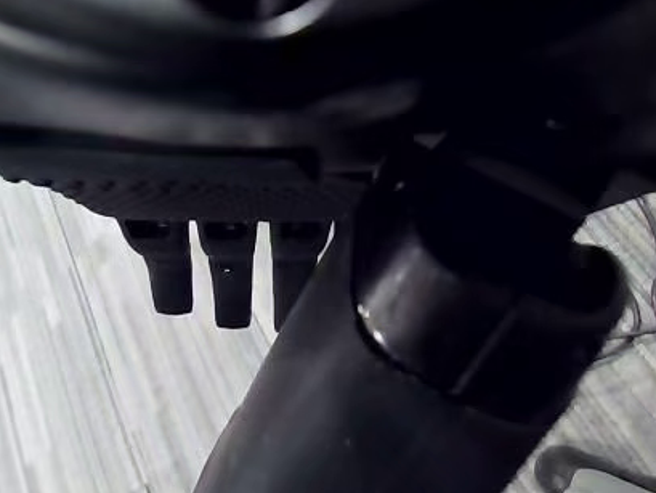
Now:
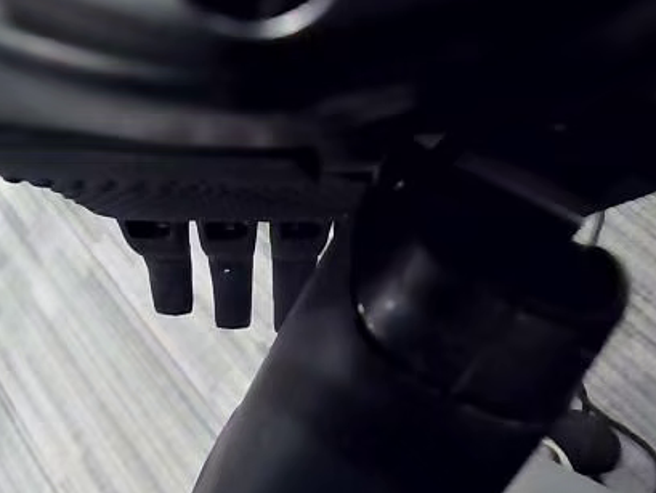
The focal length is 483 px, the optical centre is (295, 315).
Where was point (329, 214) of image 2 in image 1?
on the gripper
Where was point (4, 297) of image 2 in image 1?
[114, 242]
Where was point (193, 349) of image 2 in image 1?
hidden
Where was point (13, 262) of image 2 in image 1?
hidden
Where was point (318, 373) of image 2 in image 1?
on the gripper
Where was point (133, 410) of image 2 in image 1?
[216, 380]
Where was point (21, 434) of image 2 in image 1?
[105, 376]
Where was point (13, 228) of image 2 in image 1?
hidden
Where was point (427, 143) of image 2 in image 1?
on the gripper
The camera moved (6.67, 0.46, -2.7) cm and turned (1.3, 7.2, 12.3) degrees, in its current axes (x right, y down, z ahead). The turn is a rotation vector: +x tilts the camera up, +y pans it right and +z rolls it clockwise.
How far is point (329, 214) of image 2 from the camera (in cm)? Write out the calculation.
Same point in image 1: it moves with the camera, so can't triangulate
Depth by eye ≈ 7.1 cm
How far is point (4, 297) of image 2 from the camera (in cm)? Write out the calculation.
Same point in image 1: (114, 242)
Lens distortion: small
Corrected for the turn = (114, 242) rotated by (-1.3, -7.2, -12.3) degrees = (31, 298)
Parallax in x = 31 - 4 = 27 px
Pixels from centre = 31 - 295 = -264 px
Depth = (focal length · move right - pixels from centre · move ahead) / parallax = (483 · 6.67 - (-264) · (-2.7)) / 27 = (3221.61 - 712.8) / 27 = 2508.81 / 27 = 92.9 cm
